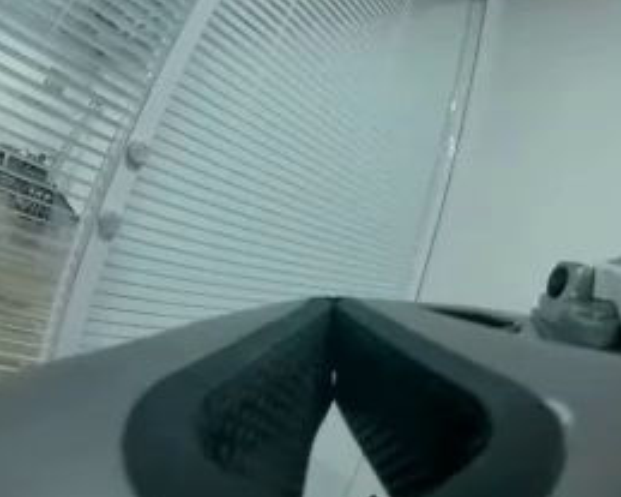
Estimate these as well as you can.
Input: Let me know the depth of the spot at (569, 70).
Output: 1.191 m
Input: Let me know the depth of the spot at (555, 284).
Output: 0.169 m
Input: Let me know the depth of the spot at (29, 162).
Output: 0.369 m
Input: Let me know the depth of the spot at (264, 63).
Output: 0.548 m
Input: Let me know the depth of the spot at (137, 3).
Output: 0.380 m
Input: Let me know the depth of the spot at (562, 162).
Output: 1.187 m
